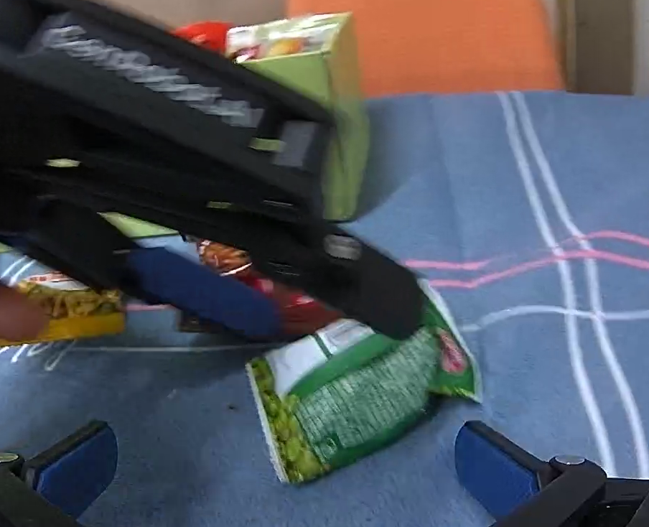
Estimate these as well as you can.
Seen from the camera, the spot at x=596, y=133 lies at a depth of 34.6 cm.
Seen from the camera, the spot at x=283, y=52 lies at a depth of 29.0 cm.
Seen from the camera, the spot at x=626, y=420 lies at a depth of 15.3 cm.
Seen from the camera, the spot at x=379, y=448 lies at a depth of 16.2 cm.
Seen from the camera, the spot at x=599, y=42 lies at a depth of 90.6 cm.
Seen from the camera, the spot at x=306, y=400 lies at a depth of 16.1 cm.
